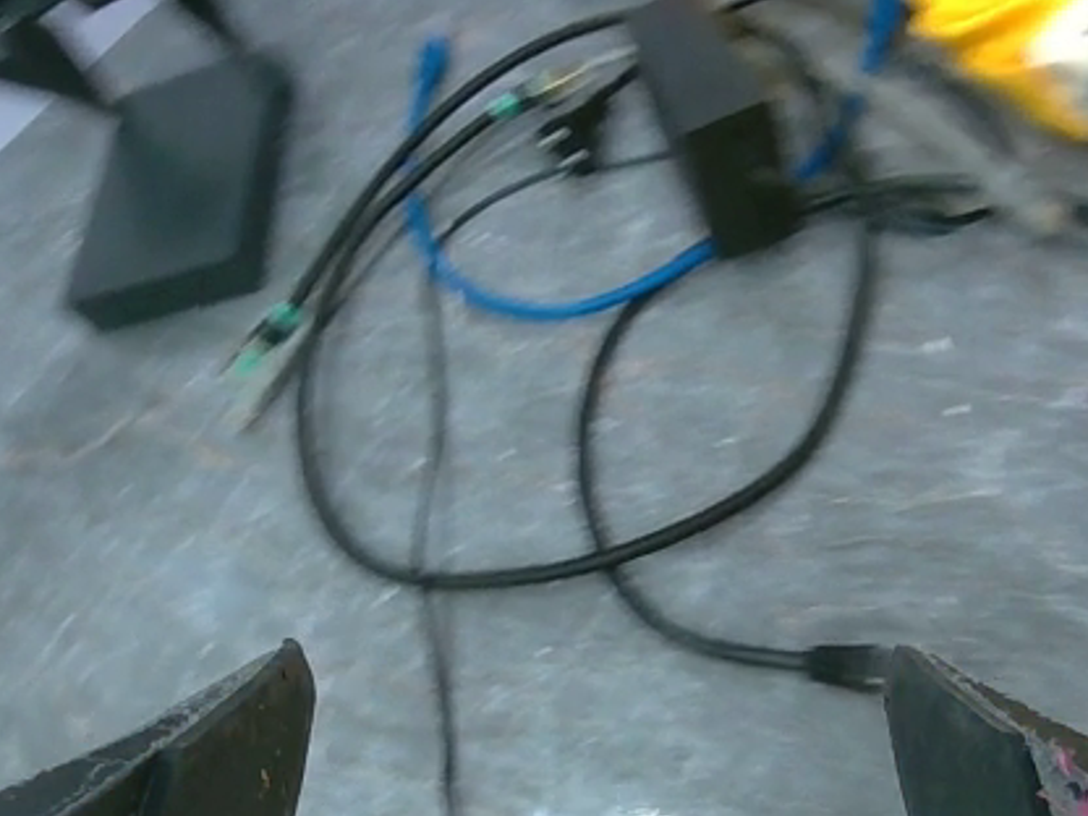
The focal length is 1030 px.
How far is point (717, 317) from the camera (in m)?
0.406
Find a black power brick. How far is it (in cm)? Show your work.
Location: (717, 121)
Endpoints: (669, 140), (766, 102)
Size in pixels = sqrt((766 - 669)^2 + (140 - 102)^2) = 104 px
True size: about 3.7 cm
Distance from the camera = focal length * true size / size in pixels = 1030 * 3.7 / 104 = 36.6 cm
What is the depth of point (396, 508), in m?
0.409
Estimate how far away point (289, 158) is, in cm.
54.2
